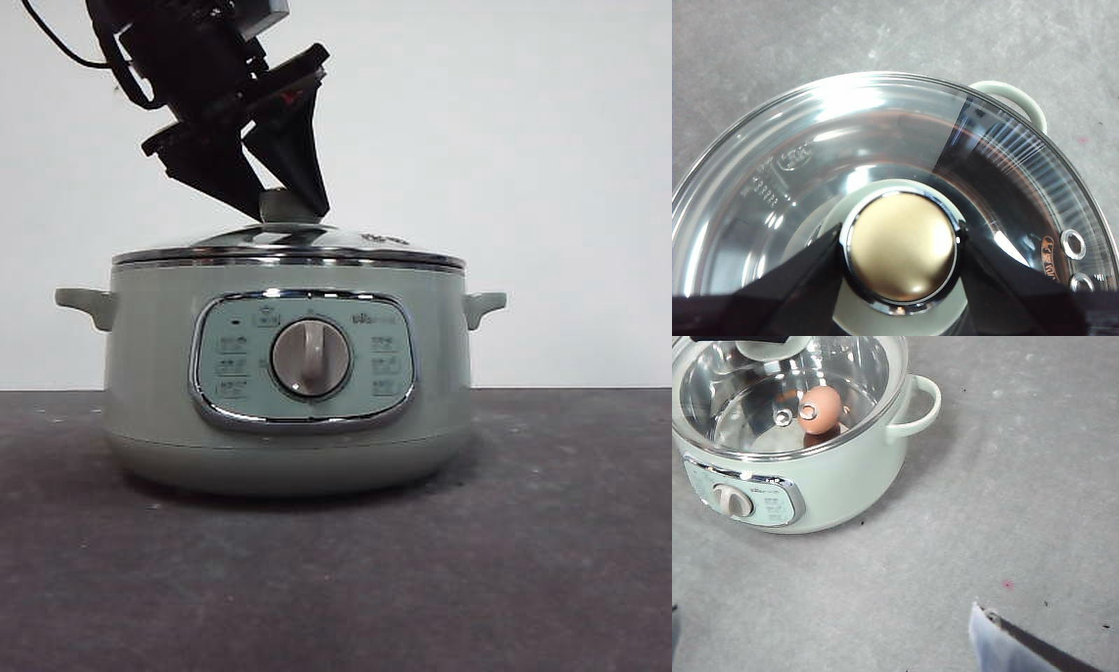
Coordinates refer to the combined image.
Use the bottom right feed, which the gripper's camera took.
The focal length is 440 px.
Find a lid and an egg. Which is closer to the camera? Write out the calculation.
Lid: pixel (737, 396), depth: about 49.1 cm
Egg: pixel (823, 409), depth: about 43.1 cm
Compare the depths: 43.1 < 49.1
Closer to the camera: egg
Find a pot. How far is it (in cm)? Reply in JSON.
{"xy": [807, 494], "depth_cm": 39.7}
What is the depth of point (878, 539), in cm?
46.7
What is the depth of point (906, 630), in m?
0.414
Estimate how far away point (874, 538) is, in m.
0.469
